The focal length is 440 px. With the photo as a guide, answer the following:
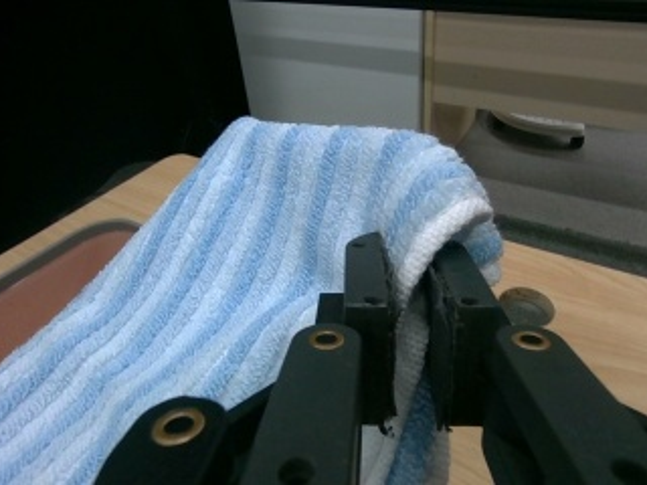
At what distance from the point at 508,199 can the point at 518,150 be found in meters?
0.359

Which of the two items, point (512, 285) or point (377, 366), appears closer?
point (377, 366)

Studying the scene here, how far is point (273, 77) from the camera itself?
5.325 feet

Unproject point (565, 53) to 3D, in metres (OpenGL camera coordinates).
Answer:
(0.646, 0.506, -1.114)

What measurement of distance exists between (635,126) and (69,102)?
5.278ft

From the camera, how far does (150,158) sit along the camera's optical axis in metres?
1.612

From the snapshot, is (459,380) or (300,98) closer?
(459,380)

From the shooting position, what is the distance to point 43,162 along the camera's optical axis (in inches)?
53.68

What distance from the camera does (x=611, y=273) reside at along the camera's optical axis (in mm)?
398

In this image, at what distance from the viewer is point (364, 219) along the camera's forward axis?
130 mm

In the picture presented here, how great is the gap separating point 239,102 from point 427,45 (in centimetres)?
60.3

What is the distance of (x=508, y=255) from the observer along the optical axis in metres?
0.435

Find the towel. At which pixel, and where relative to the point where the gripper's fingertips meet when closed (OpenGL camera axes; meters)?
[269,273], offset (-0.038, -0.005, -0.052)

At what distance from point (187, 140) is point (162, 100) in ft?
0.534

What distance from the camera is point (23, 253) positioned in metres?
0.538

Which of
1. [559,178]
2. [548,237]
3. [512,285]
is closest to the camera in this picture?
[512,285]

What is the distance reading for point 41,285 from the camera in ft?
1.258

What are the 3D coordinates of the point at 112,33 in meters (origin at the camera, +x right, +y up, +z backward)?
(-0.618, 0.617, -1.347)
